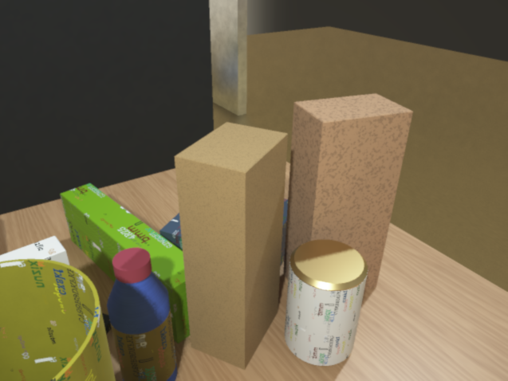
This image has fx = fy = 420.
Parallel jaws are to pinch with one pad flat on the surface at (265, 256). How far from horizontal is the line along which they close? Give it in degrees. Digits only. 0
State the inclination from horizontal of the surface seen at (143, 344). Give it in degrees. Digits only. 90
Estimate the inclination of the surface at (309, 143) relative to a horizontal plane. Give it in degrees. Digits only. 90
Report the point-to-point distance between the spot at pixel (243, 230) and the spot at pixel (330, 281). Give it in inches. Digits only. 4
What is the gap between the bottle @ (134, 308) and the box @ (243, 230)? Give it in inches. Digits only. 1
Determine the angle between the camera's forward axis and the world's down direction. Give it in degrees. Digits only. 60
